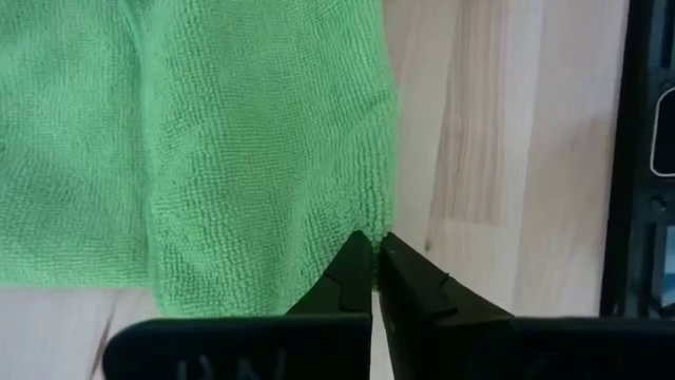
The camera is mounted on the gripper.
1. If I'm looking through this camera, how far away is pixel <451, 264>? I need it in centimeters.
16.4
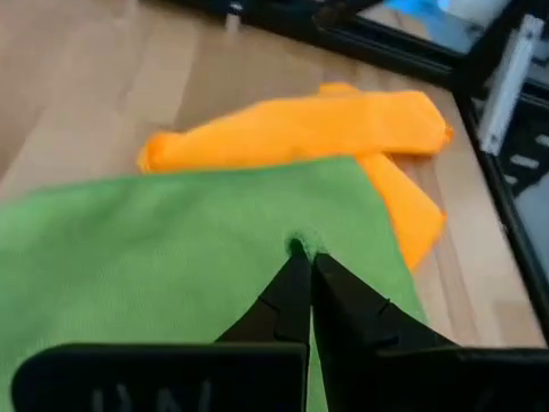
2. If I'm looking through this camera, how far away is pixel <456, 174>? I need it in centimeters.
39.4
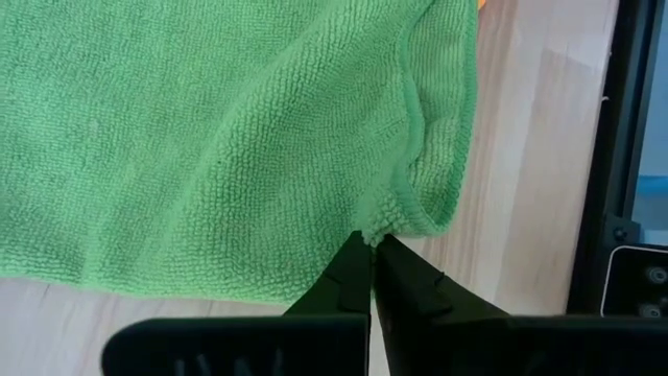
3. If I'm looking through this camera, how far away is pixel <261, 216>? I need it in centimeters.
13.1
